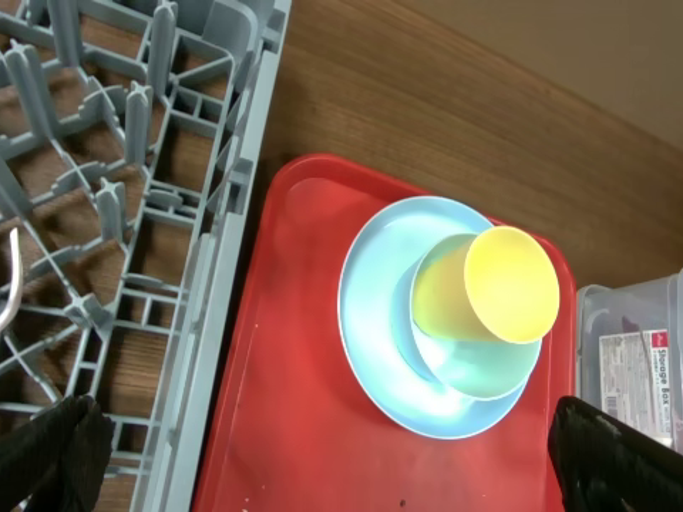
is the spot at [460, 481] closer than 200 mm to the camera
no

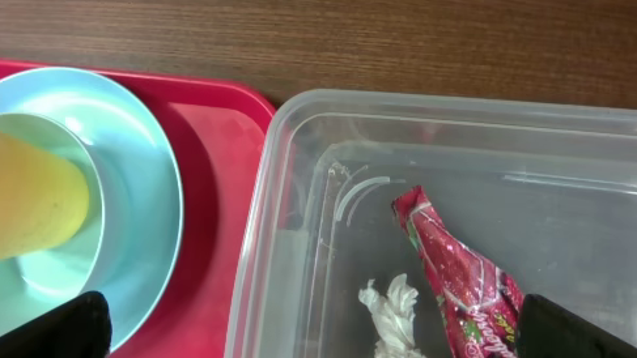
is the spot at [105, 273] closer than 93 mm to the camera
no

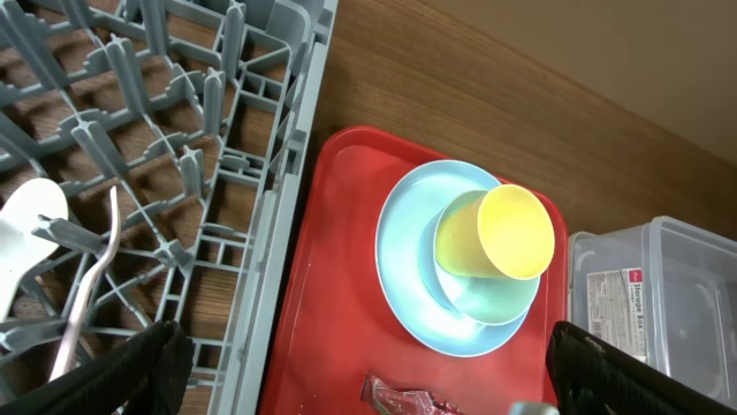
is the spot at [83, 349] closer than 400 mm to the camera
yes

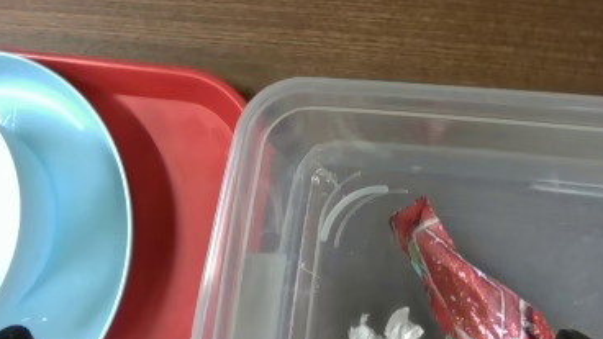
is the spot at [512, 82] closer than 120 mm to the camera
no

